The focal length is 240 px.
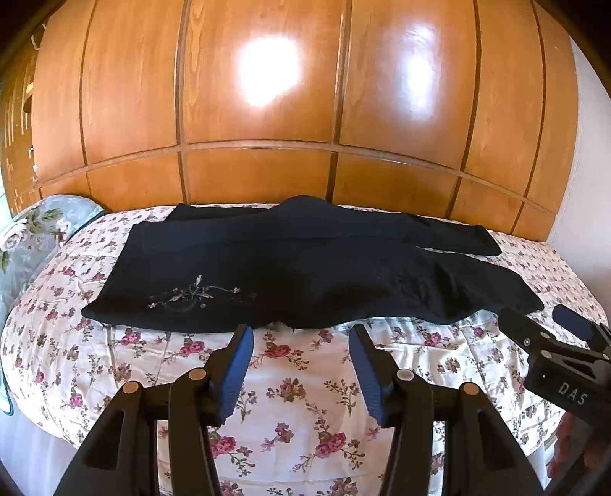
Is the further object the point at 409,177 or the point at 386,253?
the point at 409,177

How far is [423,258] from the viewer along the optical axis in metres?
0.384

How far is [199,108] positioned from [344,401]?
0.637 m

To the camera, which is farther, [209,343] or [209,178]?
[209,178]

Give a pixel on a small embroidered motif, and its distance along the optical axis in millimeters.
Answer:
[195, 296], 299 millimeters

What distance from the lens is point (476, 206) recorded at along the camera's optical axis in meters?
0.604

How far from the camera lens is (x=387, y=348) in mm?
254

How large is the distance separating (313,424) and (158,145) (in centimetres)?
67.7

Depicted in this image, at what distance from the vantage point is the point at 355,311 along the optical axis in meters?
0.290

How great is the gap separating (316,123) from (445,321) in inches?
19.35

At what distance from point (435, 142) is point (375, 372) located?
654 mm

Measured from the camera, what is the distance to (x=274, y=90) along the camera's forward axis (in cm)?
43.0

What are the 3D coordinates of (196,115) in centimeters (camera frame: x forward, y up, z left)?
(45.0, 36.9, 25.3)

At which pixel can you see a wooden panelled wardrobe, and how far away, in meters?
(267,115), 0.466 meters

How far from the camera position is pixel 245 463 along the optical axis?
0.476ft

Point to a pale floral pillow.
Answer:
(34, 233)

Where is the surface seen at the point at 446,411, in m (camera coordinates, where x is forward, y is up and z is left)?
(0.060, -0.053, -0.053)

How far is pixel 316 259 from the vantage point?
1.235ft

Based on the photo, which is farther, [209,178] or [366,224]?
[209,178]

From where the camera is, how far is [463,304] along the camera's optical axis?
0.290 m
